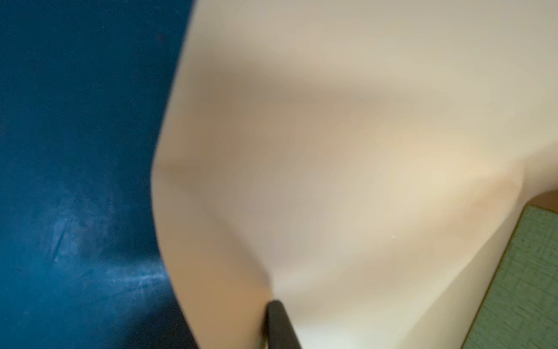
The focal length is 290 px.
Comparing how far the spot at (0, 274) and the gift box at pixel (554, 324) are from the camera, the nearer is the spot at (0, 274).
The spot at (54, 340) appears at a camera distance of 11 cm.
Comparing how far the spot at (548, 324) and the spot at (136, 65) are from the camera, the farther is the spot at (548, 324).
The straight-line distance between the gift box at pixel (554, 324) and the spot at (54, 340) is 22 cm.
